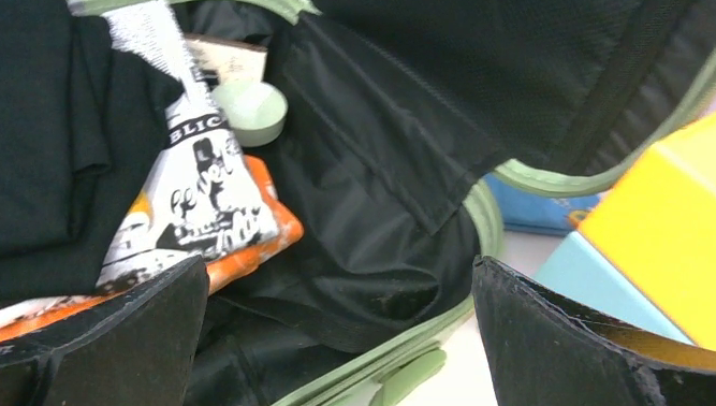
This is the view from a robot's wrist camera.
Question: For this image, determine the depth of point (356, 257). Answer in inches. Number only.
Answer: 16

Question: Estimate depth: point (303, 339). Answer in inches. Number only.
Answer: 12

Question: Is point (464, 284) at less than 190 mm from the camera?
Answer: no

